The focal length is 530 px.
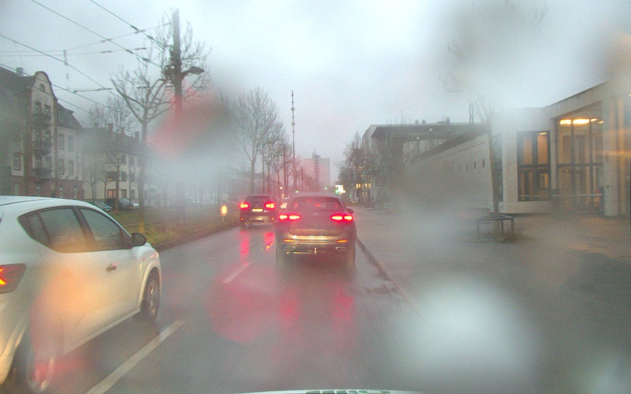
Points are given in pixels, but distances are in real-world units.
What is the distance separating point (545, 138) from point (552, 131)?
576 millimetres

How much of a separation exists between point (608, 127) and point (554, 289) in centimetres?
1762

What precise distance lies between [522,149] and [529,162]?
582 cm

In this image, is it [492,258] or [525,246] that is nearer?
[492,258]

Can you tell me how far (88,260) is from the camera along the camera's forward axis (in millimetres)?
4644

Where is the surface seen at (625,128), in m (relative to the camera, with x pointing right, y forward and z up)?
(12.97, 22.56, 2.64)

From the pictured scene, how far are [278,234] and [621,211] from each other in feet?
57.9

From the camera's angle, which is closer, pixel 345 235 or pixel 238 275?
pixel 238 275

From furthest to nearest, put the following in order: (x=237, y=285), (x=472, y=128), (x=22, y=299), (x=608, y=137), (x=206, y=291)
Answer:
(x=472, y=128)
(x=608, y=137)
(x=237, y=285)
(x=206, y=291)
(x=22, y=299)

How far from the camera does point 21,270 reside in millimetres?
3628

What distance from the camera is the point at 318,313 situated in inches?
439

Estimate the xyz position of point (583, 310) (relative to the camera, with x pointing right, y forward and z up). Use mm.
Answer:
(3265, 6594, -1377)

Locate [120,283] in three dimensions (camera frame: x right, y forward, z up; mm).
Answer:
(-2016, 5346, -861)

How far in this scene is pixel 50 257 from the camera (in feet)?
13.0

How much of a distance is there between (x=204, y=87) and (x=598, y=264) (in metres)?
13.6

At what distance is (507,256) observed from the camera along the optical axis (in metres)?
12.2

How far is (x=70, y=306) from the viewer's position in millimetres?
4212

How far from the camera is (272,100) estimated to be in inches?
1723

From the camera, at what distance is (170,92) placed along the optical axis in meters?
17.1

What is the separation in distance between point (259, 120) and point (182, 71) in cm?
2284

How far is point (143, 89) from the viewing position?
1812cm

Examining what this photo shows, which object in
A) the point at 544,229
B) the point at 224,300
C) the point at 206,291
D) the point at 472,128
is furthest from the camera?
the point at 472,128

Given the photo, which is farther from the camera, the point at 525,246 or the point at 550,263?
the point at 525,246
